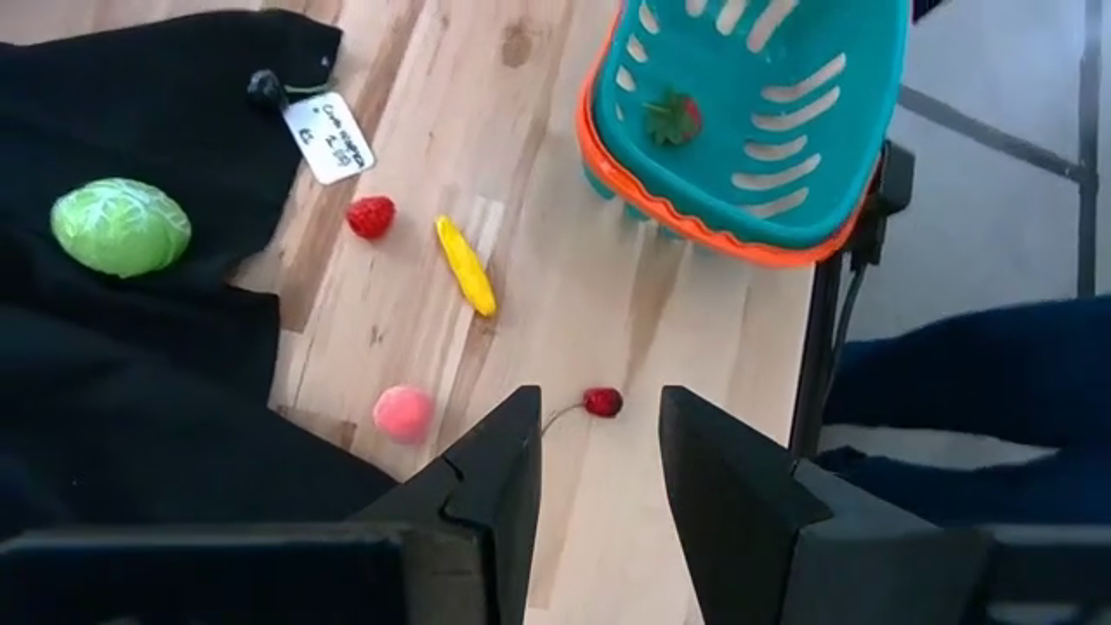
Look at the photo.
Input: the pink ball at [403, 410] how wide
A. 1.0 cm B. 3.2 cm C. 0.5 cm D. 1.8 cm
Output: B.
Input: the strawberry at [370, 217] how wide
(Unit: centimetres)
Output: 2.6 cm
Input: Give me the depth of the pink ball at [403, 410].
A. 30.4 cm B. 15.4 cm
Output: A.
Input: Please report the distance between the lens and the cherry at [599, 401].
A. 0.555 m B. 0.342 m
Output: B.
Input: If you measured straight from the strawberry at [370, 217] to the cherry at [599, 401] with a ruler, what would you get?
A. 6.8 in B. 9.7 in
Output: A.
